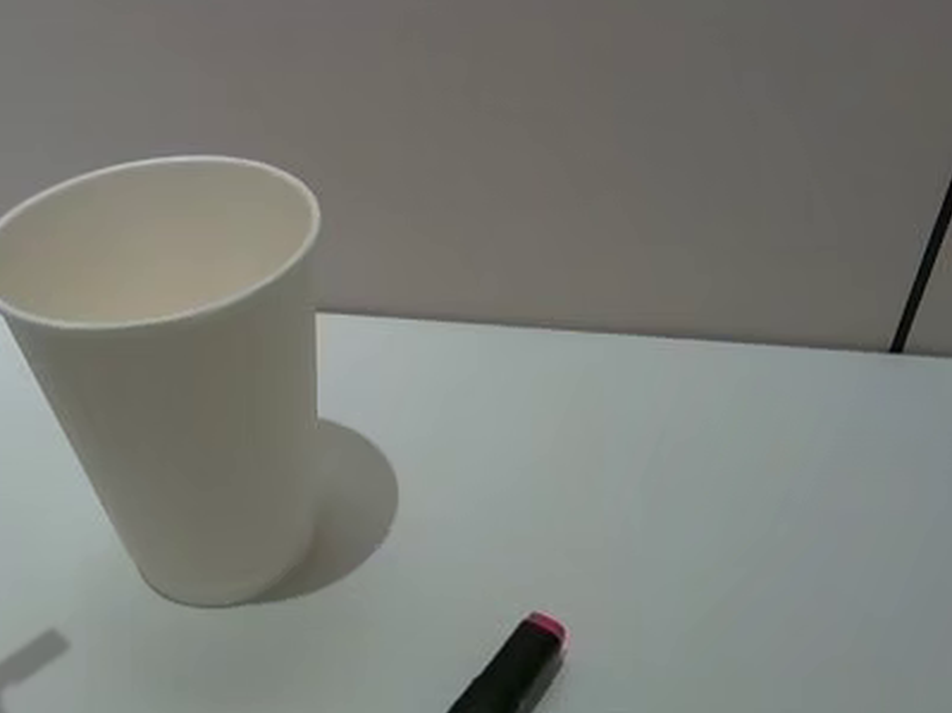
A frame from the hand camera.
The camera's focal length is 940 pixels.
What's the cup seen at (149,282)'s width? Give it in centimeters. Just about 7.4 cm.
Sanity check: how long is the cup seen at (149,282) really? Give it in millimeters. Around 125 mm long.
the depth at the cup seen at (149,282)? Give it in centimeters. The depth is 29.0 cm.
